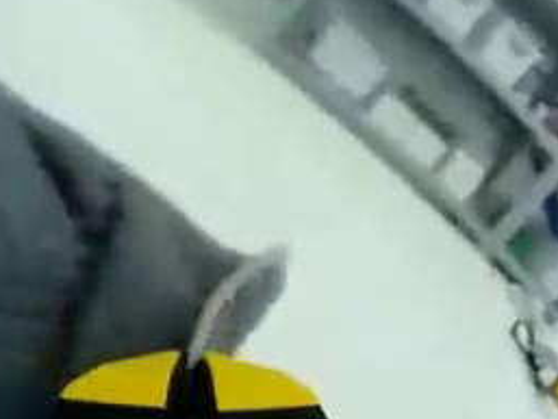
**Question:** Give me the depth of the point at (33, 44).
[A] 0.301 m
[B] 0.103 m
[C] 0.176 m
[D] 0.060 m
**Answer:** A

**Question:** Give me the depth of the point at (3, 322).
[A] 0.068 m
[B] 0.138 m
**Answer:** B

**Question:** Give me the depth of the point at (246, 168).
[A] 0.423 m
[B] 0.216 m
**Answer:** A

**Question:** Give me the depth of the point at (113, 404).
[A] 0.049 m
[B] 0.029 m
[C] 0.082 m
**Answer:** C

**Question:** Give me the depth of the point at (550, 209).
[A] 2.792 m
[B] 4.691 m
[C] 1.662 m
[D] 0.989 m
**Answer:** A

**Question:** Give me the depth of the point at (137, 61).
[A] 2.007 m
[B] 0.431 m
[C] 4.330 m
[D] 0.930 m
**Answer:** B

